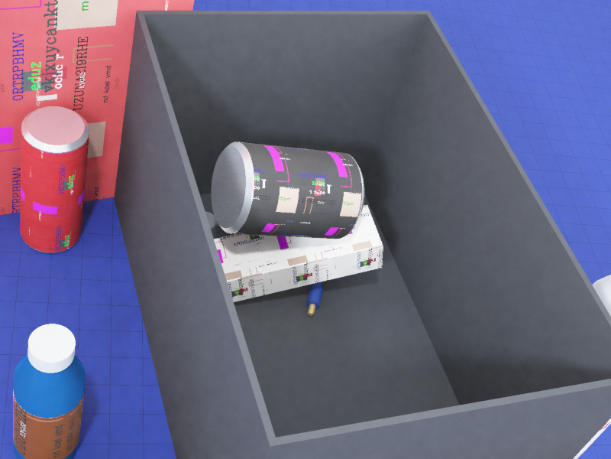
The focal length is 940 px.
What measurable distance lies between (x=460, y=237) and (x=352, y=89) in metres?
0.176

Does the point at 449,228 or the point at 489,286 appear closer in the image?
the point at 489,286

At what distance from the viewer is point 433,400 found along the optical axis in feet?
2.705

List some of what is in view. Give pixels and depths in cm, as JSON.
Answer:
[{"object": "bottle", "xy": [48, 396], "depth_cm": 62.9}, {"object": "can", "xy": [53, 177], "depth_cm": 76.0}, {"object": "plug", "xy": [315, 297], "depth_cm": 85.3}]

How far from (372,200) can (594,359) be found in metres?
0.355

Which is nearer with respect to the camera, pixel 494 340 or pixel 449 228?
pixel 494 340

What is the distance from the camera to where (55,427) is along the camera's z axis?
0.656 metres

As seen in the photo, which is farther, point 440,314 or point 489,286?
point 440,314

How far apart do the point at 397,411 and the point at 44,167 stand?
1.176 feet

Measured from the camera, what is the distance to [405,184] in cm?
88.7

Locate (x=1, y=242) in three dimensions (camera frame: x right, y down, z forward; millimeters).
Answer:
(-269, 11, 831)

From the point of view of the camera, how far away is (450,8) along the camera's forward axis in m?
1.242

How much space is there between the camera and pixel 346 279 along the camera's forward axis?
89.2 cm

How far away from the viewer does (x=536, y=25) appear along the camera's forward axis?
126.4 centimetres

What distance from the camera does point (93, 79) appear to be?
0.772m

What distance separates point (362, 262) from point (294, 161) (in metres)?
0.126

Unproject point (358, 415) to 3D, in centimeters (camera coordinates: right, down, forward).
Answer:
(4.5, 15.8, 79.6)

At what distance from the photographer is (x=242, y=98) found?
83.5cm
